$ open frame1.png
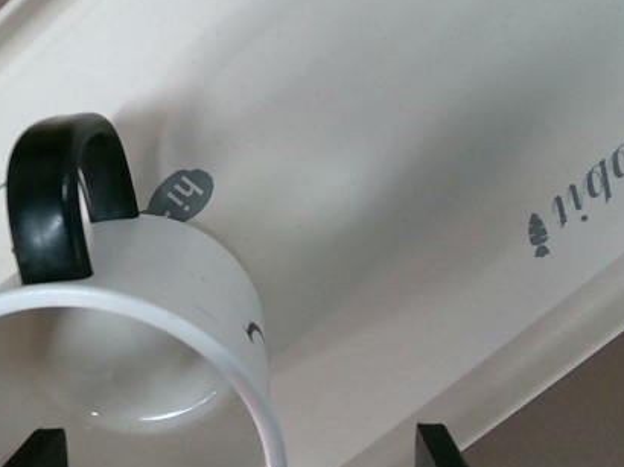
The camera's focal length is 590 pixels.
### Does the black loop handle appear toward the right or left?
left

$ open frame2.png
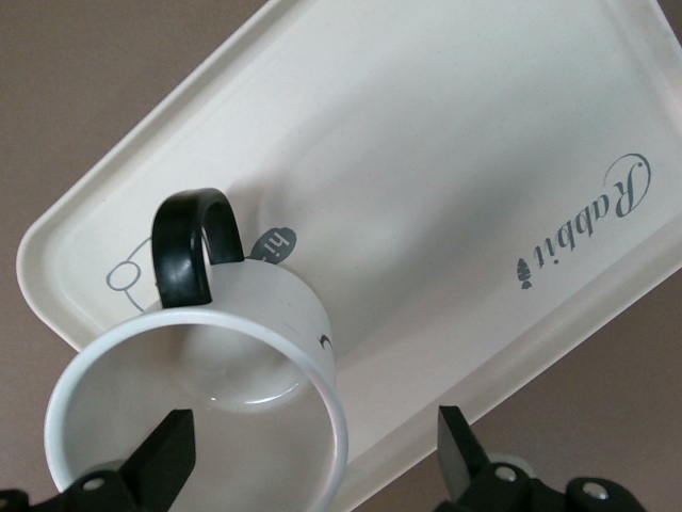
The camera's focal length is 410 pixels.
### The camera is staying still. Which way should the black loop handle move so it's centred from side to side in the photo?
right

